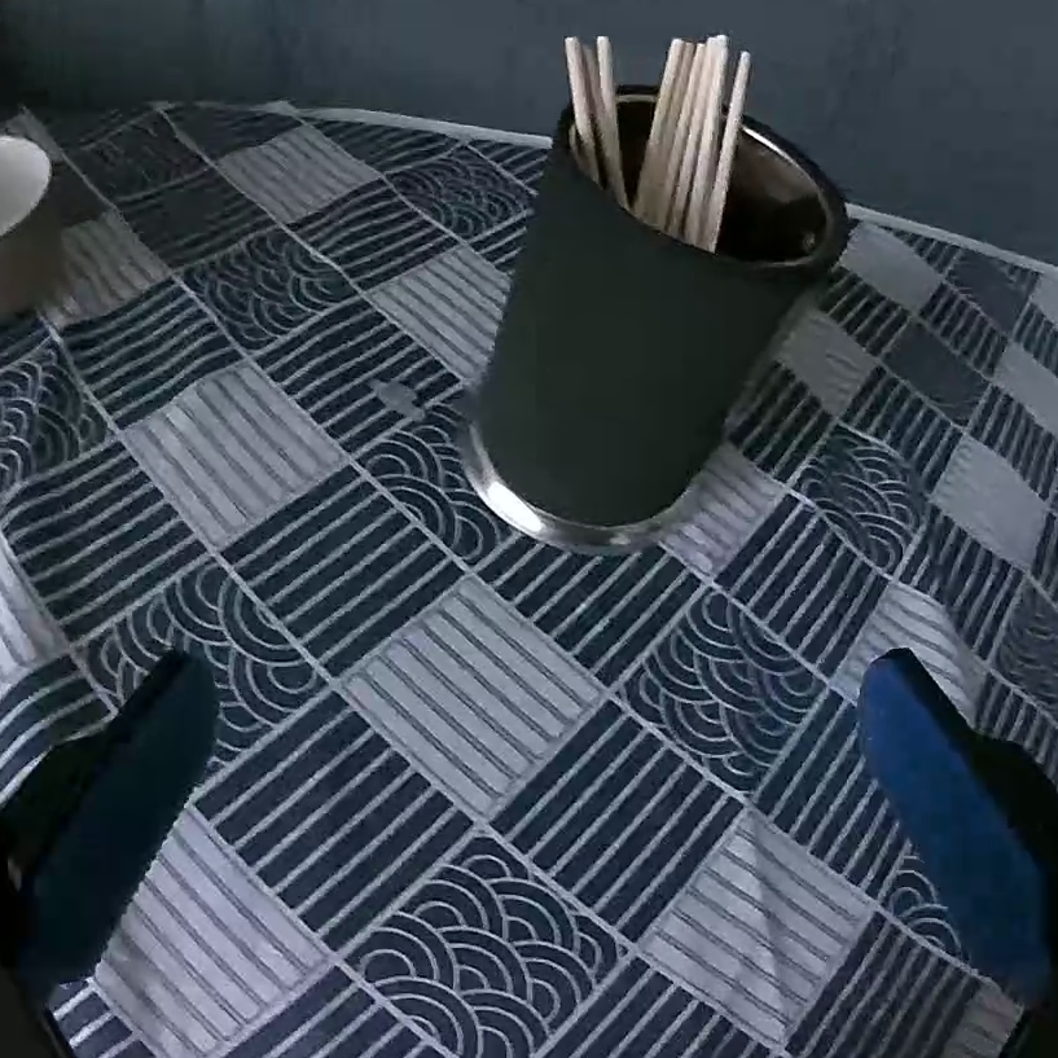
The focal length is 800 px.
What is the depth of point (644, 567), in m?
0.35
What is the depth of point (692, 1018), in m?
0.23
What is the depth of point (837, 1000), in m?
0.24
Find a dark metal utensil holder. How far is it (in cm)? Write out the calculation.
Location: (641, 356)
Edges: (512, 288), (760, 362)
Size in pixels = sqrt((760 - 512)^2 + (362 - 288)^2) = 259 px
Real size: about 9.4 cm
Distance = focal length * real size / size in pixels = 800 * 9.4 / 259 = 29.0 cm
